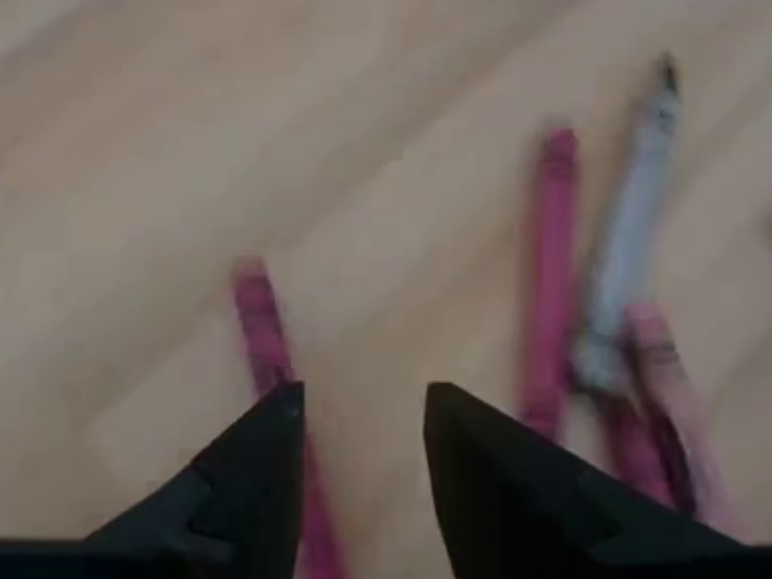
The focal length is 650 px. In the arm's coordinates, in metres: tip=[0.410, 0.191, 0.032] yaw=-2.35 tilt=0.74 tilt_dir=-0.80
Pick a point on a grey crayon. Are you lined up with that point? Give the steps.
Grey crayon: pixel (616, 277)
Going straight down, the gripper lands at: (358, 445)
Offset right in the image ≈ 0.057 m
Offset up in the image ≈ 0.036 m
Image right, in the arm's axes = (cos(yaw), sin(yaw)) = (cos(-2.35), sin(-2.35)) = (-0.703, -0.711)
Image up, in the arm's axes = (-sin(yaw), cos(yaw)) = (0.711, -0.703)
Move = offset right × image right + offset up × image up = 0.057 × (-0.703, -0.711) + 0.036 × (0.711, -0.703) = (-0.014, -0.066) m
New position = tip + move = (0.410, 0.191) + (-0.014, -0.066) = (0.396, 0.125) m
Distance to move = √((-0.014)² + (-0.066)²) = 0.067 m
Lined up (within 0.02 m)? 0.067 ≥ 0.02, so no
